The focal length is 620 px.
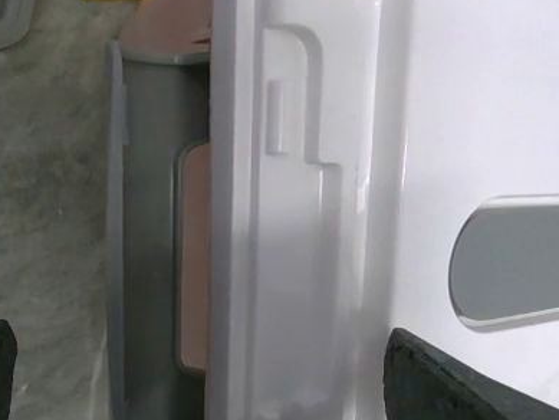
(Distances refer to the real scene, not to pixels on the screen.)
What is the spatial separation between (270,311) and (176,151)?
4.5 cm

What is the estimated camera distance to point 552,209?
0.187 m

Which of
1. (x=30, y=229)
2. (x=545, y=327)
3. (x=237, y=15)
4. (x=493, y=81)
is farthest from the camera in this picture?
(x=30, y=229)

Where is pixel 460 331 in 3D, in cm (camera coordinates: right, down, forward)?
(4.9, 3.3, 17.1)

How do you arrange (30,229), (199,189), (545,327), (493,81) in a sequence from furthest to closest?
(30,229) > (545,327) > (493,81) > (199,189)

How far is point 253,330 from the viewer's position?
0.427 ft

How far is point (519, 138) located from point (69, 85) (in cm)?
17.3

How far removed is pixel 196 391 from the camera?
15.4 cm

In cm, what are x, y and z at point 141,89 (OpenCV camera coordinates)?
(-3.2, -2.7, 14.2)

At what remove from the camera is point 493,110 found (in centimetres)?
16.8

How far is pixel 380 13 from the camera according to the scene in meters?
0.145

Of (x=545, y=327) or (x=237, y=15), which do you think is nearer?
(x=237, y=15)

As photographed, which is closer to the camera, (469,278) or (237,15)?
(237,15)

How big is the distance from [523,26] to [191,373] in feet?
0.409

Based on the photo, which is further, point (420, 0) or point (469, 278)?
point (469, 278)

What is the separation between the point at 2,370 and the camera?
0.132 meters

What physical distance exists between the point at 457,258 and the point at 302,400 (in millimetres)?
58

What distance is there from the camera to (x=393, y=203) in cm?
15.1

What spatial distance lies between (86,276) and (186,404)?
12.8 centimetres

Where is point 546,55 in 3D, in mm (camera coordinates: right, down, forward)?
(72, -41, 179)

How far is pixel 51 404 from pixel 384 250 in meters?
0.183

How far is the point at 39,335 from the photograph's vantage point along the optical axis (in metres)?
0.255

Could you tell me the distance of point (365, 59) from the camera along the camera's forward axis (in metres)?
0.142
